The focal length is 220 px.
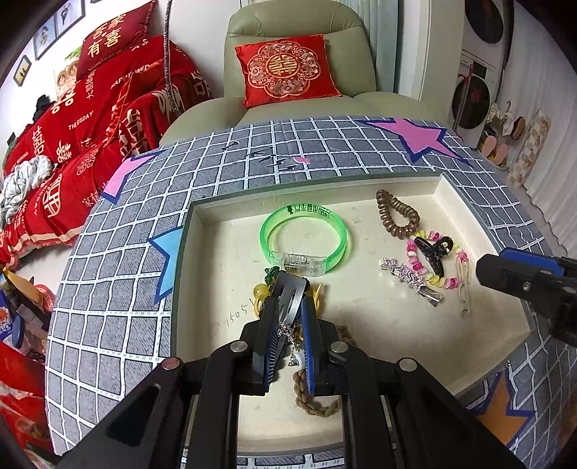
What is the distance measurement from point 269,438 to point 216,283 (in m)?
0.134

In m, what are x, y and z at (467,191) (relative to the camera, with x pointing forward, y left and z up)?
(0.248, -0.264, 0.083)

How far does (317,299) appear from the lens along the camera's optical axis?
0.163 metres

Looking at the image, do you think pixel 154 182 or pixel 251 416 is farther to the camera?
pixel 154 182

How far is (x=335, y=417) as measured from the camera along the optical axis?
0.380ft

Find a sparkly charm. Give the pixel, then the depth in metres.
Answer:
(290, 334), 0.144 metres

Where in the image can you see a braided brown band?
(317, 400)

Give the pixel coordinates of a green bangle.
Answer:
(305, 237)

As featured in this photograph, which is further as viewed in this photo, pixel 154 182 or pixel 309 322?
pixel 154 182

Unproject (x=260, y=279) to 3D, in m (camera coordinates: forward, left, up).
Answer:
(0.183, 0.025, -0.027)

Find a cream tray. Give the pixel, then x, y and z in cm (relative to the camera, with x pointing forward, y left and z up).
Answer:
[360,187], at (21.9, -7.3, 6.2)

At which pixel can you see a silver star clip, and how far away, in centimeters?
(411,275), 17.0 centimeters

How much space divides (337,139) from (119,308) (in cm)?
37.9

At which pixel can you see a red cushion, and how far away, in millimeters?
(288, 69), 710 millimeters

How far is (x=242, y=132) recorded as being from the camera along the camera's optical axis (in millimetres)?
366

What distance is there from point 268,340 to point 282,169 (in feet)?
0.791

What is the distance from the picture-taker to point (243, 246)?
0.205 meters

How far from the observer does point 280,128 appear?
1.188ft

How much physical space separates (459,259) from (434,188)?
0.333ft

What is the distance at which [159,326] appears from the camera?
6.41 inches

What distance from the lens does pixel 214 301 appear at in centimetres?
17.3

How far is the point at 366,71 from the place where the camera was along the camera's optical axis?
82.1cm

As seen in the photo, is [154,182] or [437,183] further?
[154,182]
